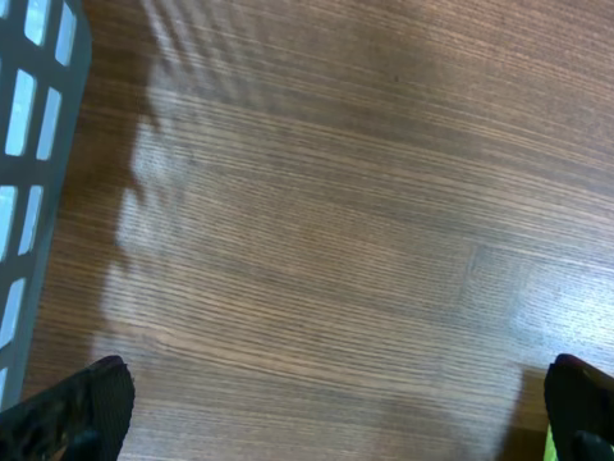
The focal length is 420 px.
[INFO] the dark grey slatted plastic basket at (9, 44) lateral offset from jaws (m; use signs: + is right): -0.105
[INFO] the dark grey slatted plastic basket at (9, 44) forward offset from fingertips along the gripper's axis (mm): 73
